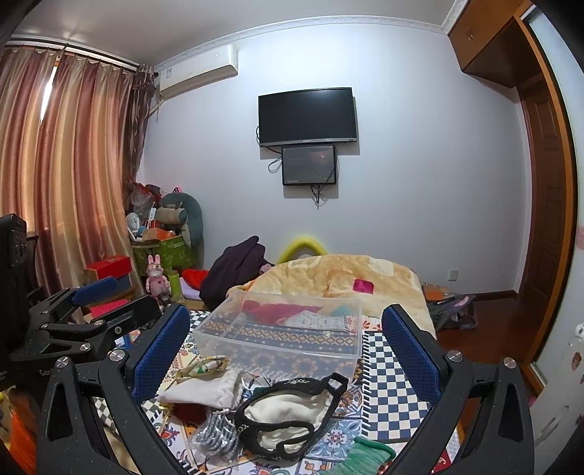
Looking at the spot at pixel column 384, row 359 and the spot at pixel column 276, row 65, what sits nearer the lens is the spot at pixel column 384, row 359.
In this image, the depth of the spot at pixel column 383, row 339 is roughly 0.38 m.
The distance of the spot at pixel column 384, row 359 from the spot at pixel column 317, row 84 is about 1.84 m.
Going straight from the spot at pixel column 245, row 74 to the spot at pixel column 363, row 229 covers 1.64 m.
Going straight from the spot at pixel column 383, row 339 to the spot at pixel column 276, row 65 covers 2.02 m.
Measured from the camera, the spot at pixel column 245, row 74 is 1.60 m away.
